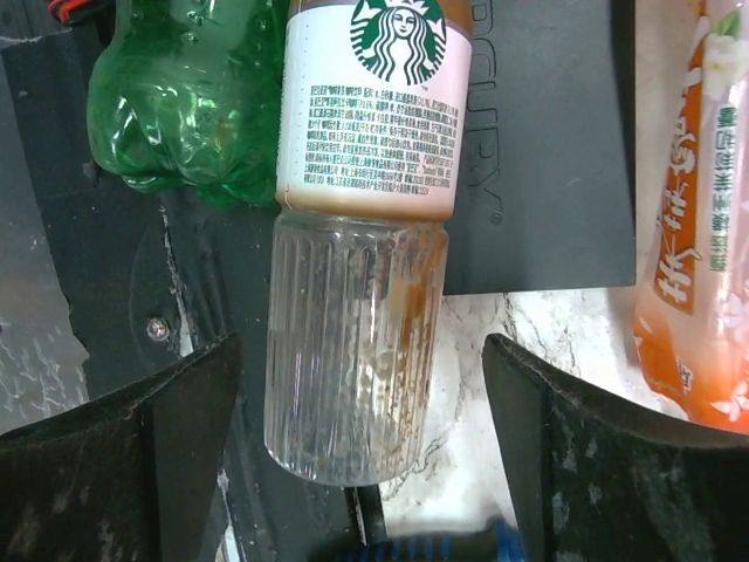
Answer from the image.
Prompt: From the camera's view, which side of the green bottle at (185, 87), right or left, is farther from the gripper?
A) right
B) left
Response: B) left

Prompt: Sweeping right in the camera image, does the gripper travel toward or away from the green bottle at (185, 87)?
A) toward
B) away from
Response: B) away from

